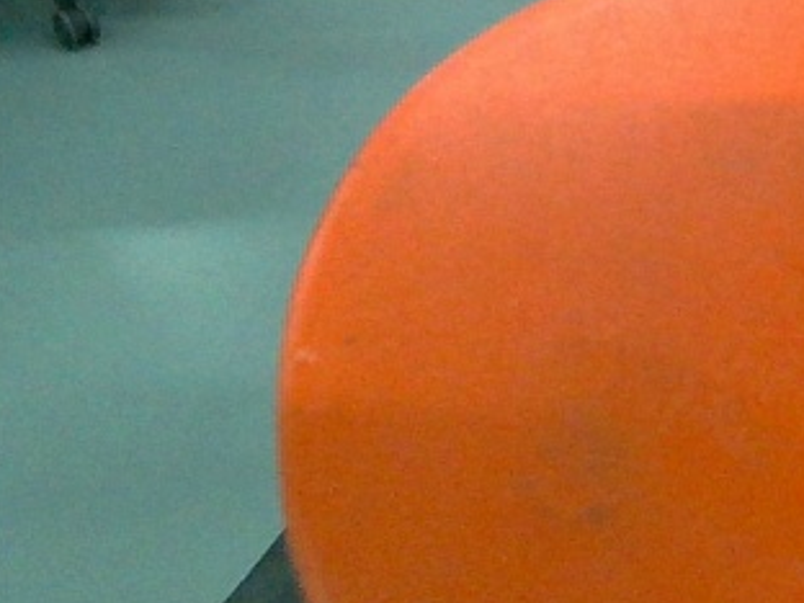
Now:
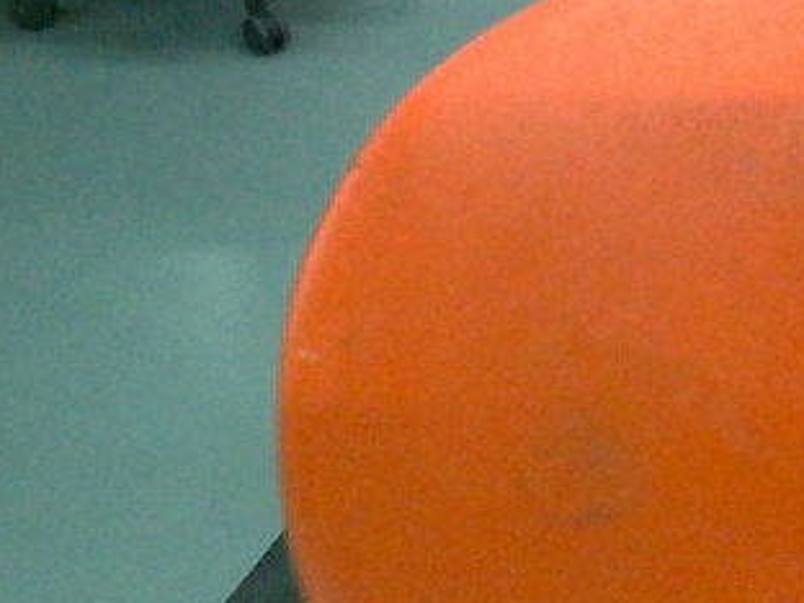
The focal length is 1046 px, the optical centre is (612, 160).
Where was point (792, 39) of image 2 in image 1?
moved
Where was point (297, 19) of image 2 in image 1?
[116, 14]
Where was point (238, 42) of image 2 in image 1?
[51, 37]
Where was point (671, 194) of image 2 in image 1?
moved
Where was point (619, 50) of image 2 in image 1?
moved
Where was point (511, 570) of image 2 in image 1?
moved
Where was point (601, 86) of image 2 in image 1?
moved
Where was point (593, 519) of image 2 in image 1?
moved
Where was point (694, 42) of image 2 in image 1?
moved
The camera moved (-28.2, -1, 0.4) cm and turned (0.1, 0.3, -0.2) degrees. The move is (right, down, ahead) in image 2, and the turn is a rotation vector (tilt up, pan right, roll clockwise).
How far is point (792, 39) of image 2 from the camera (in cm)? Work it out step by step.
Match in image 1: it moved, so can't triangulate
Estimated depth: about 8.5 cm
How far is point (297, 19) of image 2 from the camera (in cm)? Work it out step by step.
Match in image 1: (116, 14)
Lens distortion: small
With the camera's turn undone = (116, 14) rotated by (-0.1, -0.3, 0.2) degrees = (110, 14)
Shift in x = 110 - 297 = -187 px
Pixels from centre = 110 - 612 = -502 px
Depth = (focal length * move right - pixels from centre * move ahead) / shift = (1046 * (-28.2) - (-502) * 0.4) / (-187) = (-29497.2 - (-200.8)) / (-187) = -29296.4 / (-187) = 156.7 cm
